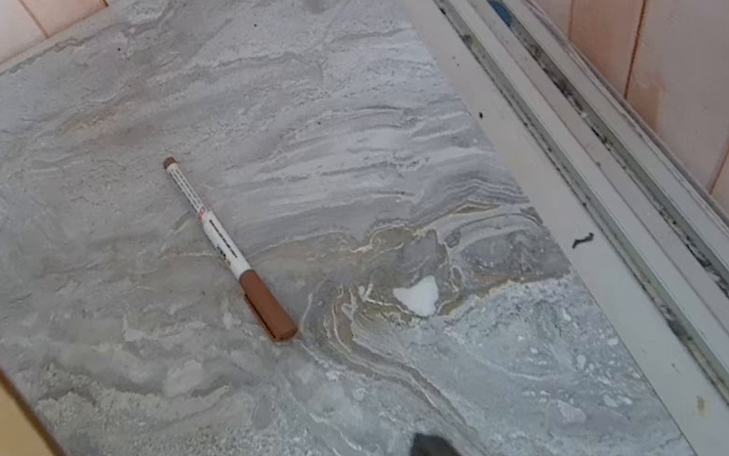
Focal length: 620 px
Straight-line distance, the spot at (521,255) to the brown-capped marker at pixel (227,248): 155mm.
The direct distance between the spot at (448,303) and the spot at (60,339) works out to 228mm.
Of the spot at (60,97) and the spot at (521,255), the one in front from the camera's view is the spot at (521,255).
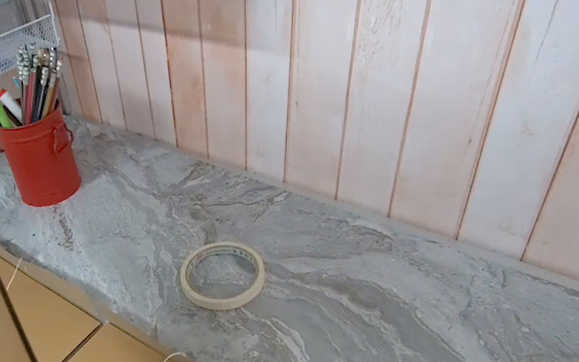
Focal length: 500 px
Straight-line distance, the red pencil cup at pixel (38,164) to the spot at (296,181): 355mm.
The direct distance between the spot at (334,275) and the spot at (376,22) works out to 251mm.
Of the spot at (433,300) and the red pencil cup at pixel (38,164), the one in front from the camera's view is the spot at (433,300).
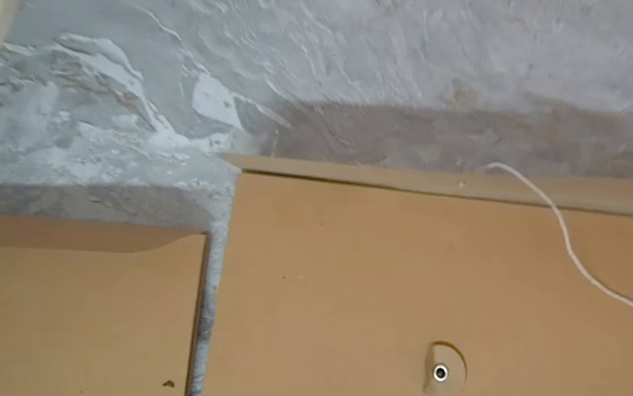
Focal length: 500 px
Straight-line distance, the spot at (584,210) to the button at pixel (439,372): 103mm.
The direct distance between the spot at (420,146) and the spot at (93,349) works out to 192mm.
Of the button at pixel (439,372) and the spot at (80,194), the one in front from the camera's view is the button at pixel (439,372).
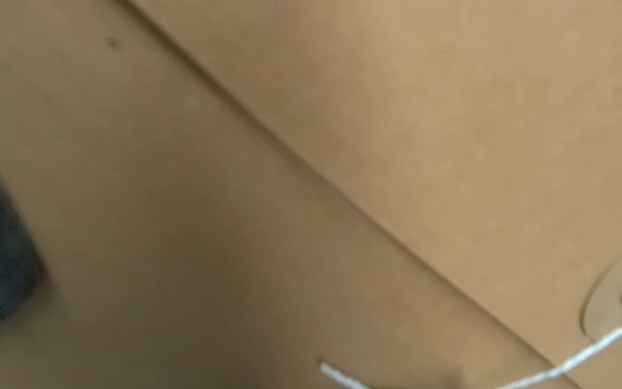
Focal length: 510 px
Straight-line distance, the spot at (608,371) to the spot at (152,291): 91mm.
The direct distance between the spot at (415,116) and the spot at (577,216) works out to 37mm.
